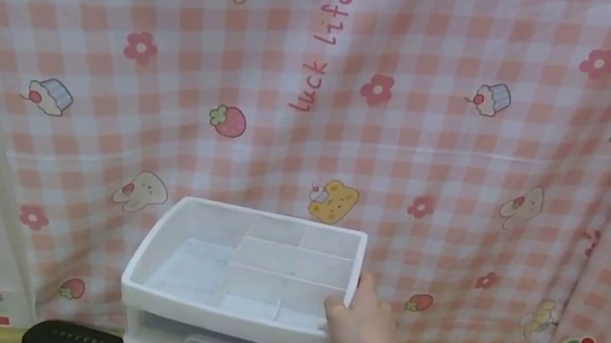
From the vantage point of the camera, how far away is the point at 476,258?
0.69m

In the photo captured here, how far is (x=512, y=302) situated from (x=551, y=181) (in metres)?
0.22

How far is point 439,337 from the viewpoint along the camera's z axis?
2.523ft

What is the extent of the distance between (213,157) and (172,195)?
78mm

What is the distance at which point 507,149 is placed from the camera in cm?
63.3

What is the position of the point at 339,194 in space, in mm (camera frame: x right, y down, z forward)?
(44, 34, 654)

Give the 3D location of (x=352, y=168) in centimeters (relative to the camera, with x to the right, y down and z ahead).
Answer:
(6.0, -0.3, 64.6)

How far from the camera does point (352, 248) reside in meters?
0.56

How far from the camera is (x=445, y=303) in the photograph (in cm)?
72.7

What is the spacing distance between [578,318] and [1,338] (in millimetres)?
829

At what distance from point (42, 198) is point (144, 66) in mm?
207

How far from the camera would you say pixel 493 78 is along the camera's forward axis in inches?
24.06

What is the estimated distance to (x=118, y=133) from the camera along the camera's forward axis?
1.746 feet

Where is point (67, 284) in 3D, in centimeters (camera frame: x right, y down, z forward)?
(-33.6, 17.6, 64.6)

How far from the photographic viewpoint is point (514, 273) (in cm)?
72.7

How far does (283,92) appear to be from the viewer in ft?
1.88
